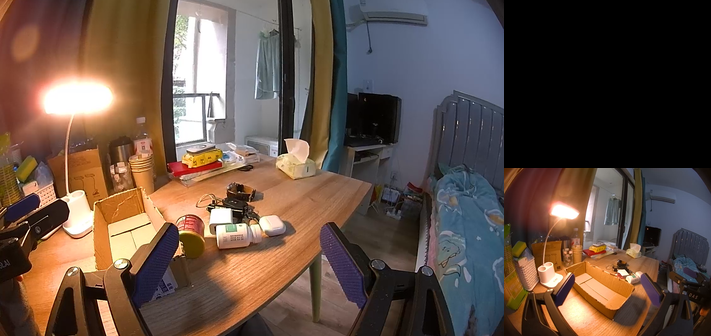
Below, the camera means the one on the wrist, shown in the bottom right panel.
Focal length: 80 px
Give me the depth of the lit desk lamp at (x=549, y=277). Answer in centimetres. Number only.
26.3
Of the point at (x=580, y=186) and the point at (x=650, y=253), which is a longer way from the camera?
point at (x=650, y=253)
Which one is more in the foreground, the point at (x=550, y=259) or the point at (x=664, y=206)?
point at (x=550, y=259)
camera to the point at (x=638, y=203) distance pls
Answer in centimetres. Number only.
115.0
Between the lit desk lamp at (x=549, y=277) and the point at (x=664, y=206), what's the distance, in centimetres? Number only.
276.3
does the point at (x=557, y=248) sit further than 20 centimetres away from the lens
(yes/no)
Yes
